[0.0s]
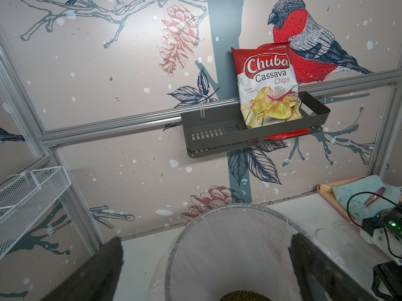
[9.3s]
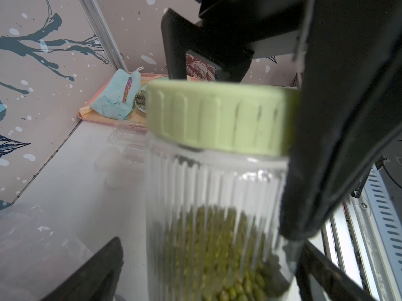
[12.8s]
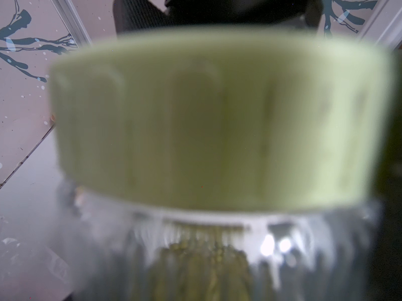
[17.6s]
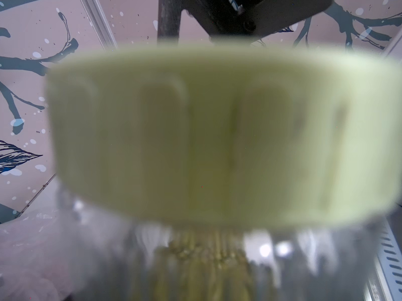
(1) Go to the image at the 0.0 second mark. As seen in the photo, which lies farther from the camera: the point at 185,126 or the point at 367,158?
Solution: the point at 367,158
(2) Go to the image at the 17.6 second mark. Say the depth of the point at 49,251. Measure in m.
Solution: 0.161 metres
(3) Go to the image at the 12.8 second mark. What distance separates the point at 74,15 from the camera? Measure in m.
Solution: 0.582 metres
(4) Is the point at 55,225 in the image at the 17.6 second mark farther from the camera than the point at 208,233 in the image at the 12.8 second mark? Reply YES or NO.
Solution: YES
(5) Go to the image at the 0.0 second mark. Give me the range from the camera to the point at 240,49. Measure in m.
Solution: 0.497 metres
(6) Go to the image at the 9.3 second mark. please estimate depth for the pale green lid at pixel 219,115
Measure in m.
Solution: 0.044 metres
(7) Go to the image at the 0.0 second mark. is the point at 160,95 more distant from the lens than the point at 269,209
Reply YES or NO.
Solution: YES
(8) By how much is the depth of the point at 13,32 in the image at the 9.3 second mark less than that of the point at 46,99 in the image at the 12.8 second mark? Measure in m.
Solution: 0.130 metres
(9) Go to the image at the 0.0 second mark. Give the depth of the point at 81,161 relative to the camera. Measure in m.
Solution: 0.560 metres
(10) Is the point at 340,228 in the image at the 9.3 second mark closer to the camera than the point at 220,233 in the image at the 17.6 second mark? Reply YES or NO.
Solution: NO
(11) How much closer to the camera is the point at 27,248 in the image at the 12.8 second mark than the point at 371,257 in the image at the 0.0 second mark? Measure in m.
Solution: 0.318 metres
